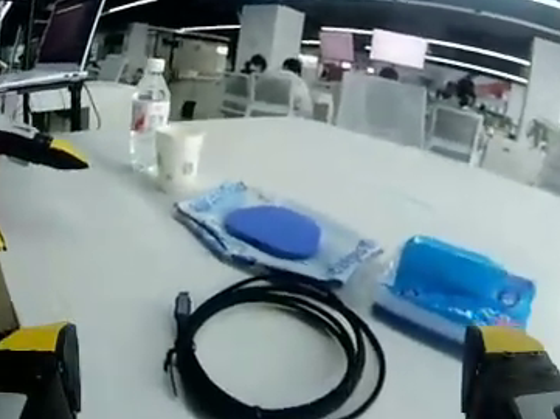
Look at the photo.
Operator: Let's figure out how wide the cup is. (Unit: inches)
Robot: roughly 2.2 inches
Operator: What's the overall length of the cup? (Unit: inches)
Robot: roughly 3.3 inches
